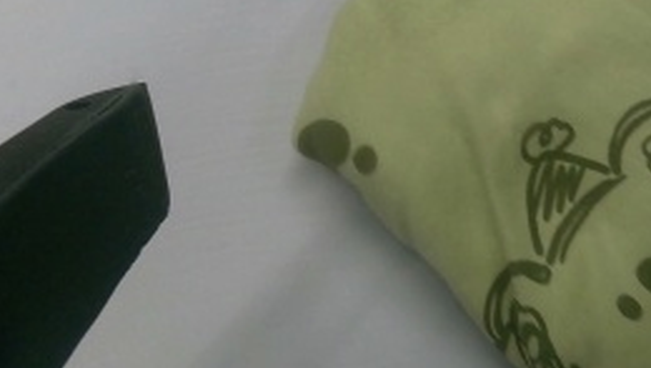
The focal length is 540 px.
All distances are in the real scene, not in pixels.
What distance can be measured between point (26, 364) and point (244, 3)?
0.151 m

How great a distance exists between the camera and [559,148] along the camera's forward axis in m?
0.129

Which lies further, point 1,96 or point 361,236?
point 1,96

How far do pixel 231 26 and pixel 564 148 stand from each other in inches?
4.68

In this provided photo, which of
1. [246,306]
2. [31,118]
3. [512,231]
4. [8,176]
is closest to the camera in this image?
[8,176]

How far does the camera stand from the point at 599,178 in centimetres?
12.8

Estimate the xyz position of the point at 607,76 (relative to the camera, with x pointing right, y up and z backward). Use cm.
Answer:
(7.5, 2.8, -13.4)

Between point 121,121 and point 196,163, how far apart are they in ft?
0.304

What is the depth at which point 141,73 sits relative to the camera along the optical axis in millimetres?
186

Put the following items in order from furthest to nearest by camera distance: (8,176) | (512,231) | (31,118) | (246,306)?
(31,118) > (246,306) > (512,231) > (8,176)

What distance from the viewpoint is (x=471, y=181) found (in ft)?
0.422

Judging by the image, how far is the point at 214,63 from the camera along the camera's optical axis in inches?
7.28

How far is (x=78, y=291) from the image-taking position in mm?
74

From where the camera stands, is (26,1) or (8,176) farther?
(26,1)

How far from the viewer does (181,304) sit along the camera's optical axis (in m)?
0.158

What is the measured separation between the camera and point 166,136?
0.582 feet

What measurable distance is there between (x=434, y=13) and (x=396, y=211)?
0.054 meters

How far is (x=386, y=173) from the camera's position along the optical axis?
0.138 metres

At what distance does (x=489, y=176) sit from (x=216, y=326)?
0.085 m

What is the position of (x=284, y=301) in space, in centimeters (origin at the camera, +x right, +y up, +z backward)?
(-1.1, -3.3, -15.6)

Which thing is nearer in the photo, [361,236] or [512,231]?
[512,231]

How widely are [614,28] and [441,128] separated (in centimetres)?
5.8

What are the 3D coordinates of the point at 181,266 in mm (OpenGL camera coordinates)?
(-40, -23, -162)
